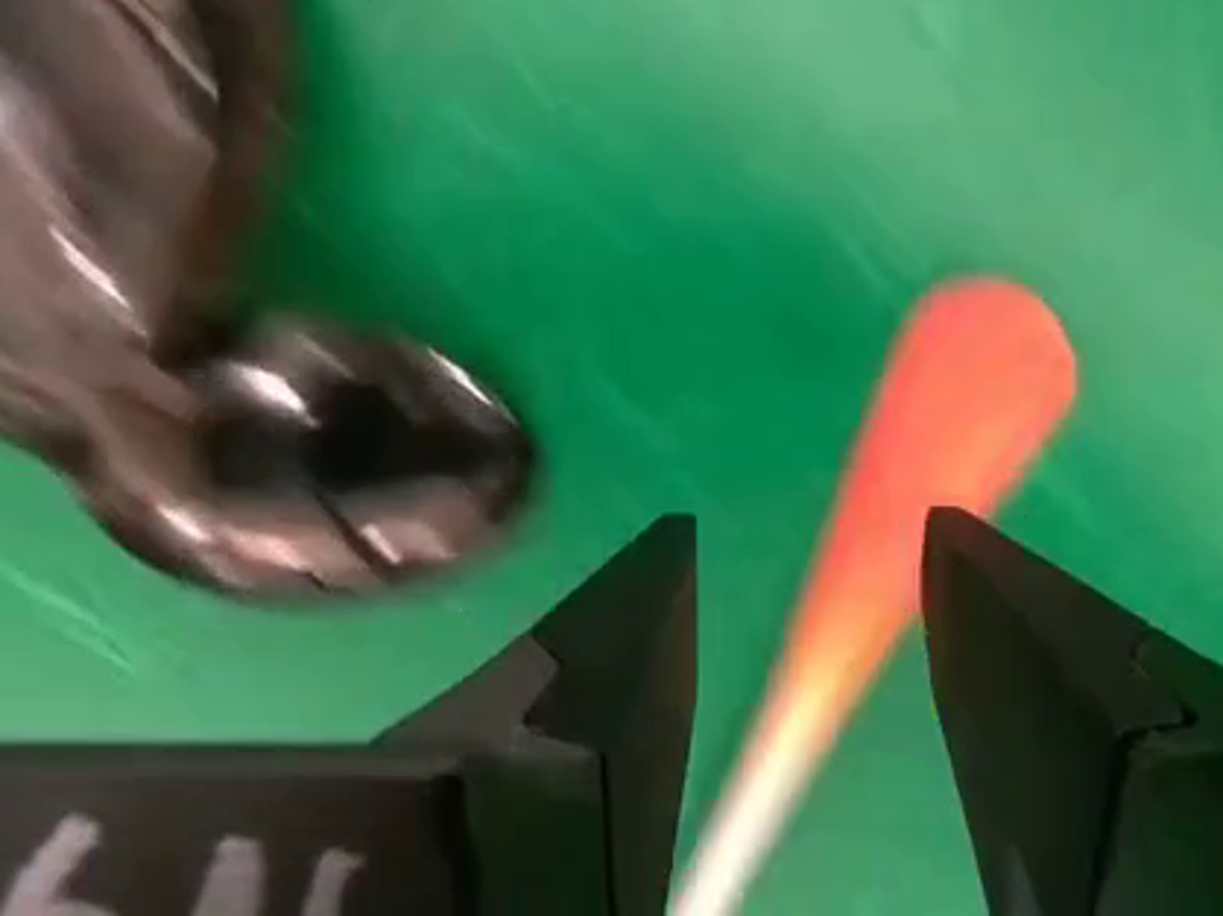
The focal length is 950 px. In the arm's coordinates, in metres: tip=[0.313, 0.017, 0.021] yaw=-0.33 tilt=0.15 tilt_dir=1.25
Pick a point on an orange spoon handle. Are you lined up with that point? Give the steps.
Orange spoon handle: at (934, 434)
Spot straight below the gripper: (782, 485)
Offset right in the picture ≈ 0.022 m
Offset up in the picture ≈ 0.007 m
Picture right, in the arm's axes = (cos(yaw), sin(yaw)) = (cos(-0.33), sin(-0.33)) = (0.946, -0.324)
Picture up, in the arm's axes = (-sin(yaw), cos(yaw)) = (0.324, 0.946)
Move = offset right × picture right + offset up × picture up = 0.022 × (0.946, -0.324) + 0.007 × (0.324, 0.946) = (0.023, -0.001) m
New position = tip + move = (0.313, 0.017) + (0.023, -0.001) = (0.336, 0.016) m
Distance to move = √(0.023² + (-0.001)²) = 0.023 m
Lined up (within 0.02 m)? 0.023 ≥ 0.02, so no
